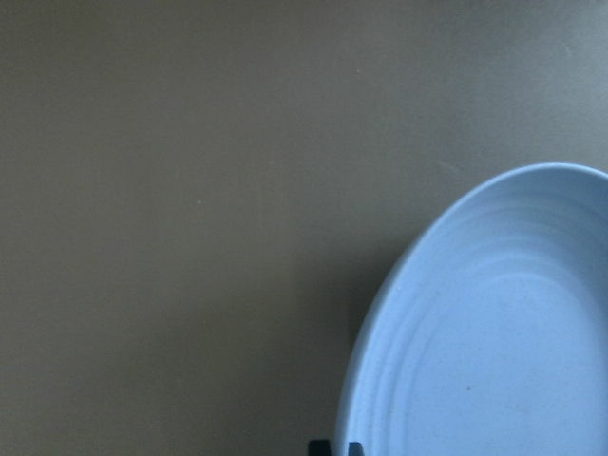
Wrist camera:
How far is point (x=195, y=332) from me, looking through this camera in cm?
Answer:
18.1 centimeters
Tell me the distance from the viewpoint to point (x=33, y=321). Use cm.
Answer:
17.1 centimeters
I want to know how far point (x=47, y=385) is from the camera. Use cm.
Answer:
17.2 centimeters
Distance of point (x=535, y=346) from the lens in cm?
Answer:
20.8 centimeters
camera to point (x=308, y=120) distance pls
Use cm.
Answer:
19.1 centimeters
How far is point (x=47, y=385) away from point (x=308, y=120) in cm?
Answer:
15.0 centimeters
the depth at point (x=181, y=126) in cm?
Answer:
18.3 centimeters
